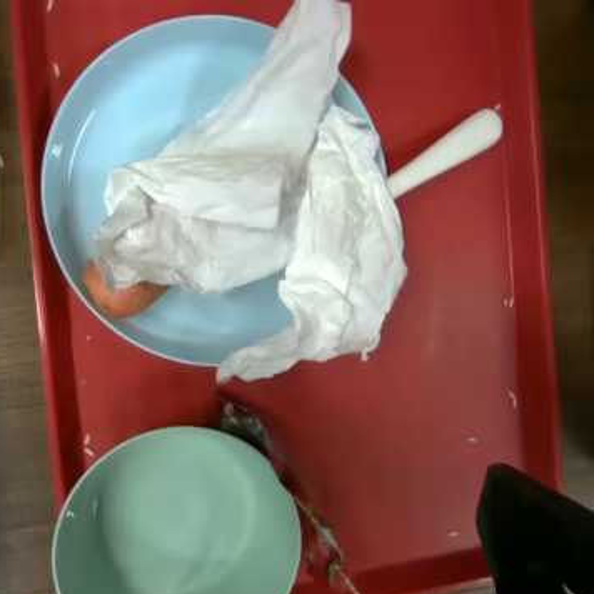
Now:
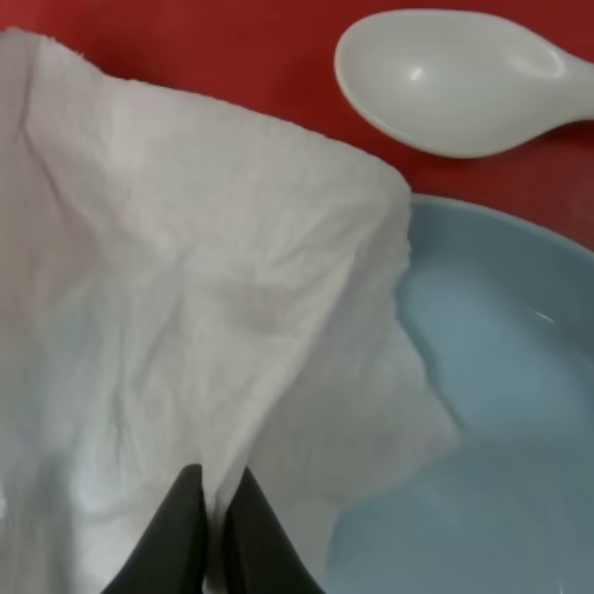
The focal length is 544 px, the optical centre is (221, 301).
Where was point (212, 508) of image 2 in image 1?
on the gripper
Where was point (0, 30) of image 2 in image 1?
out of view
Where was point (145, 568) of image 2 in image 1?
on the gripper
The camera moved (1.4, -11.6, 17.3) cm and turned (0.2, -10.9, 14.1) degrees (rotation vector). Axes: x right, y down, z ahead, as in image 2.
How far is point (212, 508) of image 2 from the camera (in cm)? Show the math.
Match in image 1: it moves with the camera, so can't triangulate
Estimated depth ~ 8.0 cm
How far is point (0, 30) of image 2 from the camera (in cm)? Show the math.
Match in image 1: out of view, so can't triangulate
Estimated depth ~ 13.0 cm
